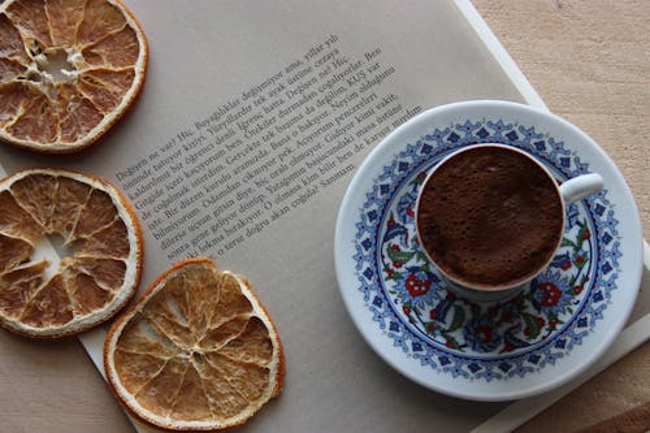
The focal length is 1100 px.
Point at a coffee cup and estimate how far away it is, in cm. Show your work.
Position in the image: (494, 219)
Edges: (428, 258), (594, 173)
Span in the image = √((594 − 428)² + (258 − 173)²) = 186 px
Physical span ≈ 6.9 cm
Distance = focal length × physical span ÷ span in the image = 1100 × 6.9 ÷ 186 = 40.8 cm
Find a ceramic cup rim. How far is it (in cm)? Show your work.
Position in the image: (490, 286)
Edges: (480, 143), (498, 293)
Span in the image = √((498 − 480)² + (293 − 143)²) = 151 px
Physical span ≈ 5.6 cm
Distance = focal length × physical span ÷ span in the image = 1100 × 5.6 ÷ 151 = 40.8 cm
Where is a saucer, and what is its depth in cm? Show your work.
Position in the image: (493, 328)
Edges: (337, 221), (633, 302)
Span in the image = √((633 − 337)² + (302 − 221)²) = 307 px
Physical span ≈ 12.3 cm
Distance = focal length × physical span ÷ span in the image = 1100 × 12.3 ÷ 307 = 44.1 cm
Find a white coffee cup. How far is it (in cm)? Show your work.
Position in the image: (521, 282)
Edges: (442, 275), (594, 173)
Span in the image = √((594 − 442)² + (275 − 173)²) = 183 px
Physical span ≈ 6.8 cm
Distance = focal length × physical span ÷ span in the image = 1100 × 6.8 ÷ 183 = 40.9 cm
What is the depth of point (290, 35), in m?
0.48
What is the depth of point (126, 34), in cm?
47.4
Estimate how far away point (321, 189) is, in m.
0.47
